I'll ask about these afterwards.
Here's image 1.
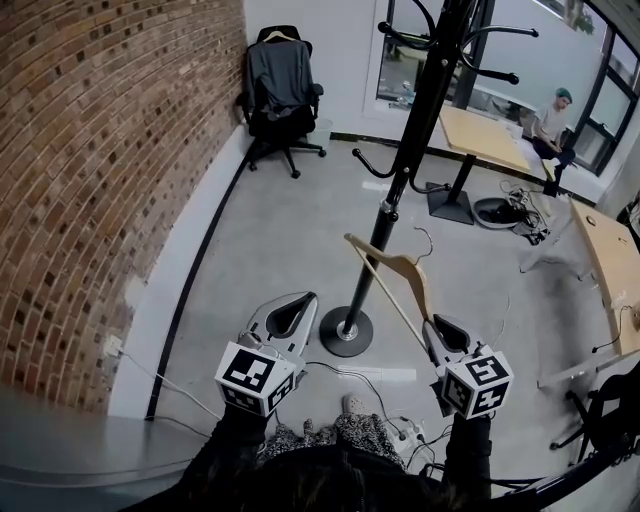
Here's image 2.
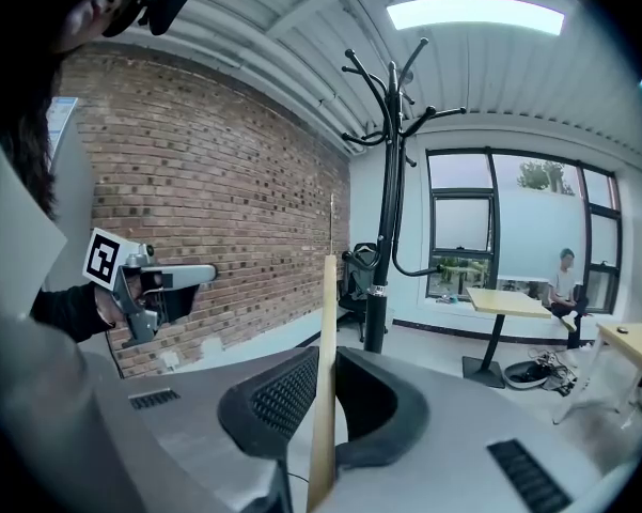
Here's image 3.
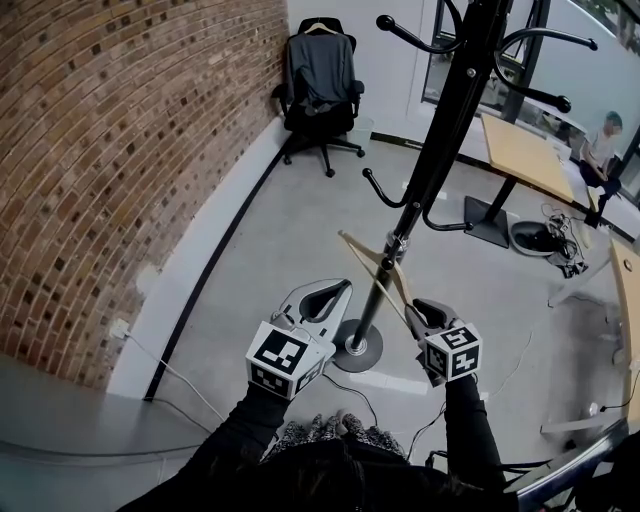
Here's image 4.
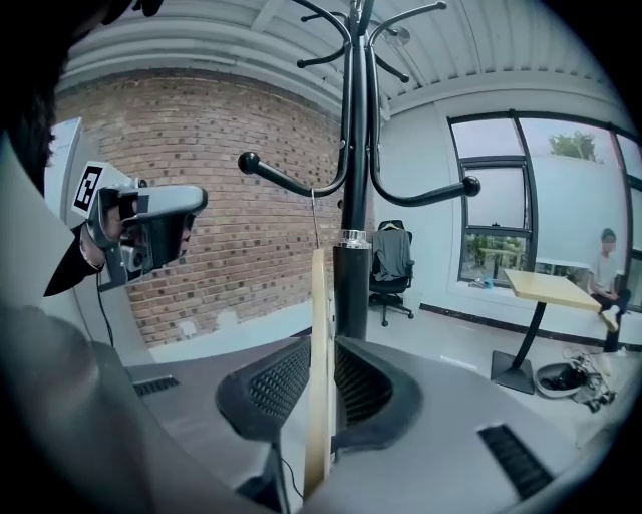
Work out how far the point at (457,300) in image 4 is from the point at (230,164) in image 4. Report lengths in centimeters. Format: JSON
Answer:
{"answer_cm": 270.2}
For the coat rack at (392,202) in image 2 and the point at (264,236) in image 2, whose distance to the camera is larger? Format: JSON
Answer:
{"answer": "point at (264,236) in image 2"}
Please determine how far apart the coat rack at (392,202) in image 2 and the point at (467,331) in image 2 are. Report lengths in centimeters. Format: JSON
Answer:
{"answer_cm": 242.8}
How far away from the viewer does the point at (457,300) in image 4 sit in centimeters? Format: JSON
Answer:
{"answer_cm": 146.5}
